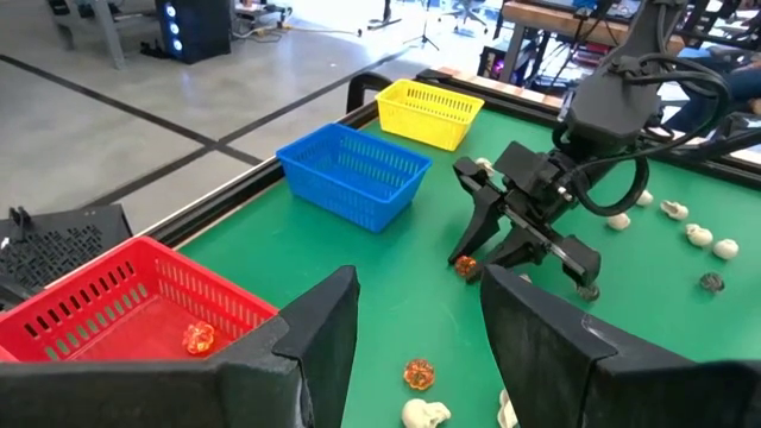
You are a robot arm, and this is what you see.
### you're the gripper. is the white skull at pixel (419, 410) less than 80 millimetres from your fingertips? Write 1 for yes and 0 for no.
0

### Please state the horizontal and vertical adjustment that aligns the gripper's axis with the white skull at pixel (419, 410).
14 millimetres right; 162 millimetres down

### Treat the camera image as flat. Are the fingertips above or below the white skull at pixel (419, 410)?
above

